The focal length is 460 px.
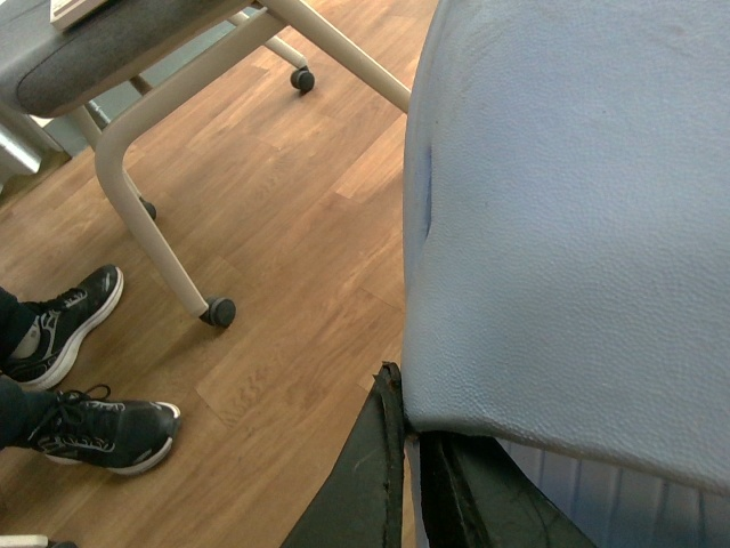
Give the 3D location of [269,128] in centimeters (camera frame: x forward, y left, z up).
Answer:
(113.1, 23.6, 37.8)

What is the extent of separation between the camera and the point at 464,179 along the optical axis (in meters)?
0.08

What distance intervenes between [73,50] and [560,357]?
1.891ft

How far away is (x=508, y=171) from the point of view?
73 millimetres

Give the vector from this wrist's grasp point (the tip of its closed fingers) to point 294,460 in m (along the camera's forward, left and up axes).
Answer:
(0.510, 0.103, -0.221)

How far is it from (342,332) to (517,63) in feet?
2.09

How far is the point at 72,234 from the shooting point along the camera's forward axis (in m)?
1.16

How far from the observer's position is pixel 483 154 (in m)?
0.08

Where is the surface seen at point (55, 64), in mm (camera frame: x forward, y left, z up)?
(469, 322, 225)

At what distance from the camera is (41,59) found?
47.0 cm

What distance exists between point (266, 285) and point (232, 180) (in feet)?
1.18

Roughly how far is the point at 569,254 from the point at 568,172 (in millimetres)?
13

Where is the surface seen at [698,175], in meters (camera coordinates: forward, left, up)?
(0.060, -0.045, 0.014)

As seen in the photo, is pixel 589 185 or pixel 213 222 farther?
pixel 213 222

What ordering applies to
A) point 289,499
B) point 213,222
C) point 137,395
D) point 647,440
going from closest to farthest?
point 647,440 → point 289,499 → point 137,395 → point 213,222

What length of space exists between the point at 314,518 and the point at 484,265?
0.04 meters

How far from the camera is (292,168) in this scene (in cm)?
99.1

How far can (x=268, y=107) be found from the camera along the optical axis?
3.938 feet

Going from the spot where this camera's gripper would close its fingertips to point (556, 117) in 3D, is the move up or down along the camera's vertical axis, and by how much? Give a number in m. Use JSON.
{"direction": "up", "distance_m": 0.047}

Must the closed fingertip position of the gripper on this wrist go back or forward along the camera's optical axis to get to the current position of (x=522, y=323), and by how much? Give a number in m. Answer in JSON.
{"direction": "back", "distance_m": 0.036}

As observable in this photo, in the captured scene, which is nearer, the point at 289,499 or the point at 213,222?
the point at 289,499

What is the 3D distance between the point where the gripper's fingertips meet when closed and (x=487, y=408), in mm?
35

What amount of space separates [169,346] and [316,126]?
0.59 m

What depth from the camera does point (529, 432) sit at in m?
0.07

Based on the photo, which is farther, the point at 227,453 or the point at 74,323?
the point at 74,323

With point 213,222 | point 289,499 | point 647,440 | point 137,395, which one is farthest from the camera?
point 213,222

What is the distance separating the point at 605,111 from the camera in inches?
2.70
